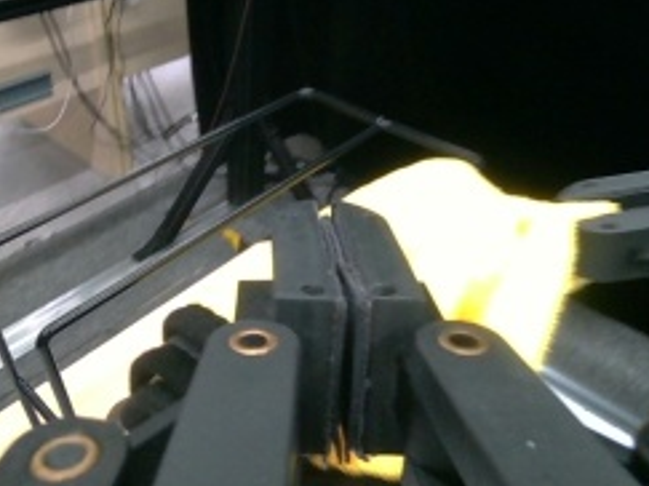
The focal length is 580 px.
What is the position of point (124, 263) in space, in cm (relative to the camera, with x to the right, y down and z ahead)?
(-51.8, 5.2, 145.8)

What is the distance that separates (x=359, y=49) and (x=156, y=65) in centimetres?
59.0

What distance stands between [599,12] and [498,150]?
330 millimetres

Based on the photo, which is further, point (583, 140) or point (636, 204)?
point (583, 140)

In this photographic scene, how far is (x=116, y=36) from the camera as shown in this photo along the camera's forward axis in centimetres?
140.7

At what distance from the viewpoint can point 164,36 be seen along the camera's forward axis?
1.539 meters

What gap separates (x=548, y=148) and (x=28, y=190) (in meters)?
1.384

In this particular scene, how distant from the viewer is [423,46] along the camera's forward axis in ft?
4.137

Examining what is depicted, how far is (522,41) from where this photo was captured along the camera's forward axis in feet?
3.655

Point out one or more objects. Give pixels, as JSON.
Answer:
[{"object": "cloth", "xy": [479, 252]}]

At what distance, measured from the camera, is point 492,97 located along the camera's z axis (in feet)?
3.948

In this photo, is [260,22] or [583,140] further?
[260,22]

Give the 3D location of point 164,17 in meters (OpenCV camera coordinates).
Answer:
(-0.434, -0.612, 1.507)

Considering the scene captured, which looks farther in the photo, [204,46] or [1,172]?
[1,172]

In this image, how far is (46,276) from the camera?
1388mm

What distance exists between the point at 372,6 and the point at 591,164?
573 millimetres

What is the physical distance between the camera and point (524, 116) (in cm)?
117.6

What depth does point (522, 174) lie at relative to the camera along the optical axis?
123.9 centimetres
